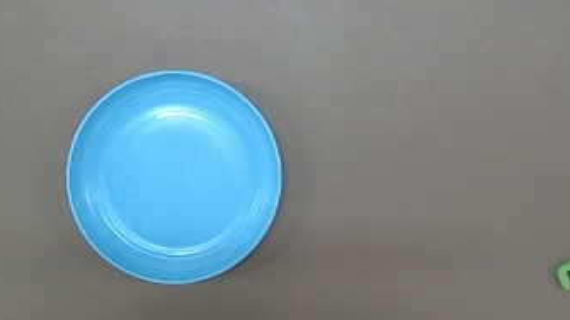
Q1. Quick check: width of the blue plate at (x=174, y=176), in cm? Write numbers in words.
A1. Twenty centimetres.

